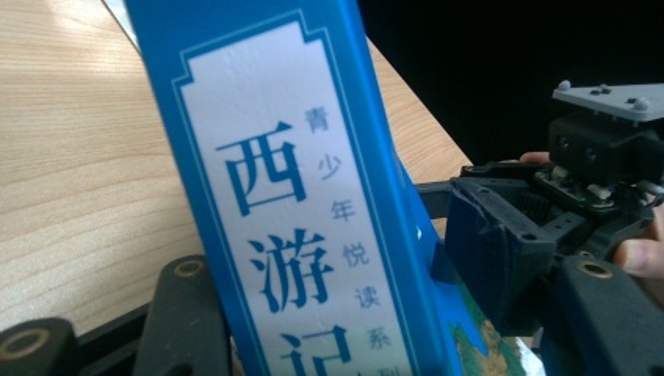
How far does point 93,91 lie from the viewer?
0.581ft

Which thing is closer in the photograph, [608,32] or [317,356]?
[317,356]

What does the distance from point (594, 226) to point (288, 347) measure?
0.19 m

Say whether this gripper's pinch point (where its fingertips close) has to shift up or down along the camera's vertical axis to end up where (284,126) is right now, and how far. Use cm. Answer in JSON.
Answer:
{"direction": "up", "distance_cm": 1.7}

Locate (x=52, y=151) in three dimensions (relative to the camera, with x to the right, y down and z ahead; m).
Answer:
(-0.124, -0.016, 0.149)

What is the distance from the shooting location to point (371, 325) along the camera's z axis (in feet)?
0.19

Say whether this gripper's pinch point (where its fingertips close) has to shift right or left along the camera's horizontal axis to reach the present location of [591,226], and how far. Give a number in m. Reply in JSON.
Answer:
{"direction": "right", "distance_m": 0.125}

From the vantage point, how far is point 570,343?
0.204 feet

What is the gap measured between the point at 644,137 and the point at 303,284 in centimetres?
19.9

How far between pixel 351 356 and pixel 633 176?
198 mm

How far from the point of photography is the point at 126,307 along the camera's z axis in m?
0.13

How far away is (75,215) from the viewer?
141 mm

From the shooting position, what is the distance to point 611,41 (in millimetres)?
847

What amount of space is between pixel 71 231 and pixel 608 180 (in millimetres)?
255

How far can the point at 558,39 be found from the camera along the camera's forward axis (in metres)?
0.90

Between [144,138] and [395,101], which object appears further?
[395,101]

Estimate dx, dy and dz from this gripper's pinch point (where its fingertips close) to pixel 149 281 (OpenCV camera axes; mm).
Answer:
(-88, 32, 31)

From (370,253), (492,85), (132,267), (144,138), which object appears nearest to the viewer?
(370,253)

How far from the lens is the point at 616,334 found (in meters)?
0.05

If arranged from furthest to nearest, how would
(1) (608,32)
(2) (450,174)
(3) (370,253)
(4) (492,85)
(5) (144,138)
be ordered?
1. (4) (492,85)
2. (1) (608,32)
3. (2) (450,174)
4. (5) (144,138)
5. (3) (370,253)

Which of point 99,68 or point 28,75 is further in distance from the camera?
point 99,68

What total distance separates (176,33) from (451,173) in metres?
0.38

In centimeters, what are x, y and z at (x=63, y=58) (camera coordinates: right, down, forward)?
(-14.2, -6.8, 17.7)

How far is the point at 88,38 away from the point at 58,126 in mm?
69

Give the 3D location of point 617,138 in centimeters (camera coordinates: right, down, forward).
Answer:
(14.5, -2.5, 17.1)

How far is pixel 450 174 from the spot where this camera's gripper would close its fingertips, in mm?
304

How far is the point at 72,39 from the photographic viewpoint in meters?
0.19
